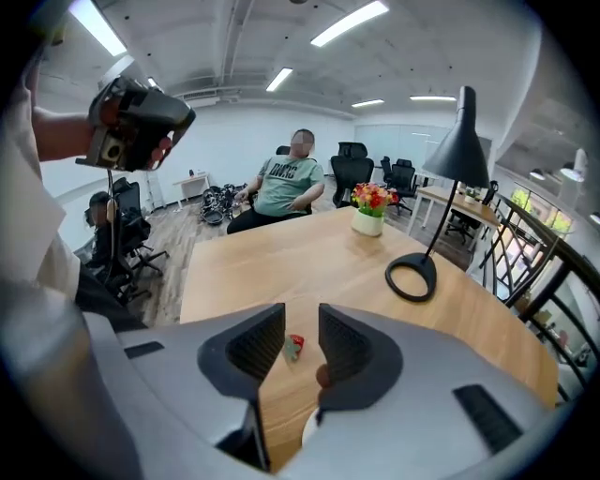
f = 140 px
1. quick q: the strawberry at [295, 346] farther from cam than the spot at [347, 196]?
no
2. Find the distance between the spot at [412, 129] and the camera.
313.1 centimetres
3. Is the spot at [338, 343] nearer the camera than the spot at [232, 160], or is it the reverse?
the spot at [338, 343]
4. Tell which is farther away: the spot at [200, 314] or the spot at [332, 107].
the spot at [332, 107]
